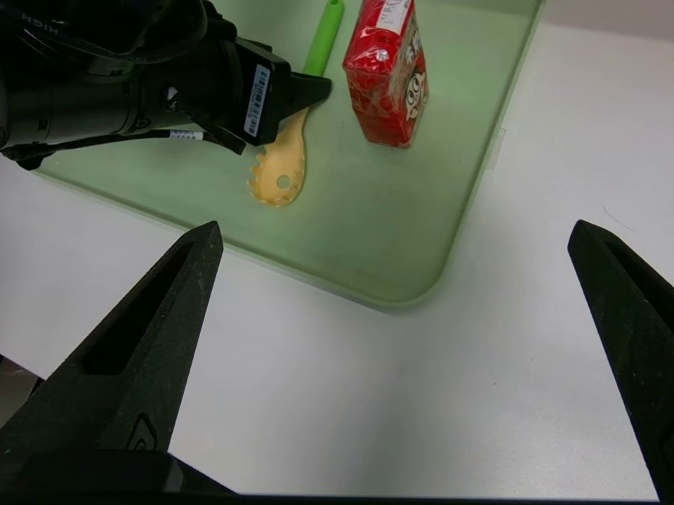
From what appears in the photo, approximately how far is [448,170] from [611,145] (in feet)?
0.330

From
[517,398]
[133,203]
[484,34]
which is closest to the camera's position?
[517,398]

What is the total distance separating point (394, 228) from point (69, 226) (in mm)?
269

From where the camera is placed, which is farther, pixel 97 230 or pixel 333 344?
pixel 97 230

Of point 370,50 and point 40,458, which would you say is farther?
point 370,50

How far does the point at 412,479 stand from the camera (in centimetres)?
26.1

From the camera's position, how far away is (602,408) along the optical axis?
243 millimetres

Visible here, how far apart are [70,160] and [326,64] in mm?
235

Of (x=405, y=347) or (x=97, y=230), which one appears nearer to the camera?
(x=405, y=347)

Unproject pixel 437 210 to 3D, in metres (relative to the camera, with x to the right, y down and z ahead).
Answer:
(0.066, -0.027, 0.296)

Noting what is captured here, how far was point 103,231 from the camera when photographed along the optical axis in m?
0.370

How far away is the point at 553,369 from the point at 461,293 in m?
0.068

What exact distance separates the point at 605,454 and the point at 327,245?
203mm

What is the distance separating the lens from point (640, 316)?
0.269 ft

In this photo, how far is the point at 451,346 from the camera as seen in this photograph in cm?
27.4

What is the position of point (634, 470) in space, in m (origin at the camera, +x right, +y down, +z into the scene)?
(0.157, 0.116, 0.232)

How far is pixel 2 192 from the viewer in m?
0.414

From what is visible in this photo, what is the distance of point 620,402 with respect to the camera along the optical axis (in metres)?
0.241

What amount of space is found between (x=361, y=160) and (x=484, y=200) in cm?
8.9

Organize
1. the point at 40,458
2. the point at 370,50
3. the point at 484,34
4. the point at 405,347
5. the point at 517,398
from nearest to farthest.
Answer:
the point at 40,458, the point at 370,50, the point at 517,398, the point at 405,347, the point at 484,34

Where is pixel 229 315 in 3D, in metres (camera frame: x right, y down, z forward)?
(-0.075, 0.044, 0.320)

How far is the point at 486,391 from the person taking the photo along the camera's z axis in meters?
0.262

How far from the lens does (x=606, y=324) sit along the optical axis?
95 mm
